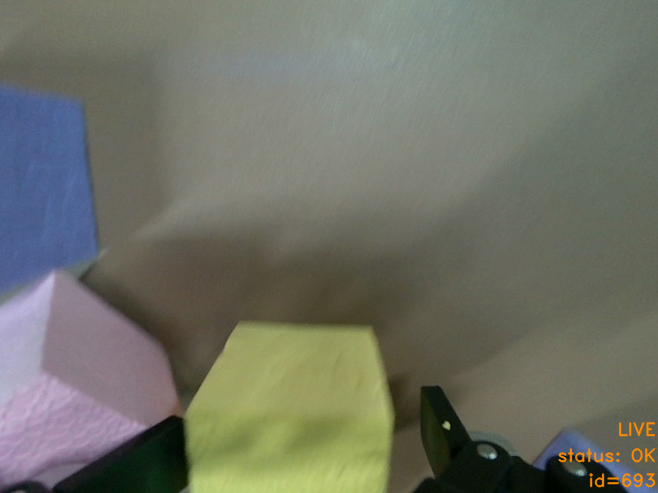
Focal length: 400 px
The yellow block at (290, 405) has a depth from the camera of 0.117 meters.
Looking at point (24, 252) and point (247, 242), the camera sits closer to point (24, 252).
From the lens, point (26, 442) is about 0.110 meters away.
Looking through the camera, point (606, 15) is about 0.146 meters away.
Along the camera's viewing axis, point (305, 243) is 0.165 meters out.
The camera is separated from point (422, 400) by 0.143 meters.
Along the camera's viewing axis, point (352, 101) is 0.153 meters out.
